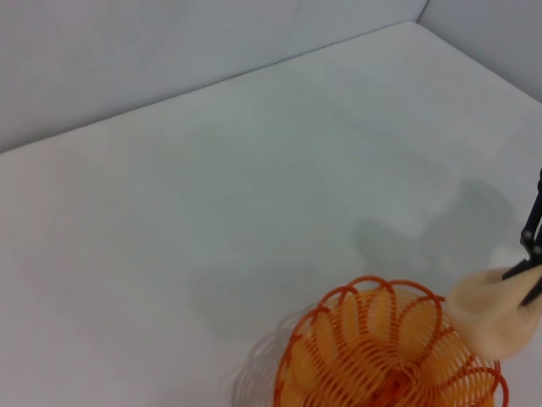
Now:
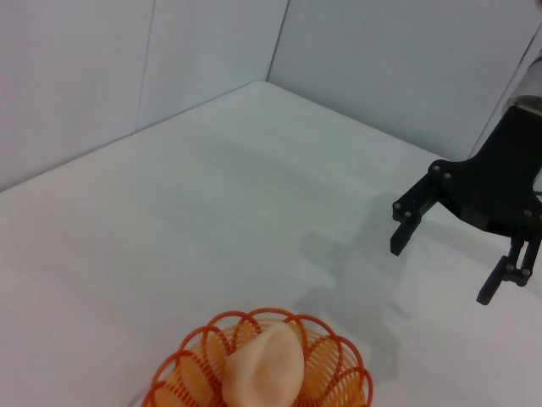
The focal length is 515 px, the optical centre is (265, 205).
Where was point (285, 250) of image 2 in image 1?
[418, 218]
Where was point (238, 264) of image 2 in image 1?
[369, 222]
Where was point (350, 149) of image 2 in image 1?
[499, 117]
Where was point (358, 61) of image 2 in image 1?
[530, 19]
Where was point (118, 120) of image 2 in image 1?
[269, 46]
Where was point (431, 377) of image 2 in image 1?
out of view
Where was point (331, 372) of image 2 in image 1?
[459, 364]
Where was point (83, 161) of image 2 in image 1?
[230, 83]
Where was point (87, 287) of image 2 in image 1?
[225, 215]
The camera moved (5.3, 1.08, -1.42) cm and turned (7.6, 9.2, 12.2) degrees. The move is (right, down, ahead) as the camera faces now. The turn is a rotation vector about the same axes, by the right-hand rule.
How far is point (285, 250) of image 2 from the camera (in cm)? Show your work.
Match in image 1: (418, 218)
Lens distortion: small
Without the rotation = (418, 218) rotated by (-7.6, -9.2, -12.2) degrees = (339, 262)
Parallax in x = 339 - 285 = 54 px
Pixels from centre = 339 - 265 = 74 px
Depth = (focal length * move right - pixels from centre * move ahead) / parallax = (515 * 5.3 - 74 * (-1.42)) / 54 = (2729.5 - (-105.08)) / 54 = 2834.58 / 54 = 52.5 cm
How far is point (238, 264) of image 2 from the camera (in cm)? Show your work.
Match in image 1: (369, 222)
Lens distortion: small
Without the rotation = (369, 222) rotated by (-7.6, -9.2, -12.2) degrees = (295, 276)
Parallax in x = 295 - 238 = 57 px
Pixels from centre = 295 - 265 = 30 px
Depth = (focal length * move right - pixels from centre * move ahead) / parallax = (515 * 5.3 - 30 * (-1.42)) / 57 = (2729.5 - (-42.6)) / 57 = 2772.1 / 57 = 48.6 cm
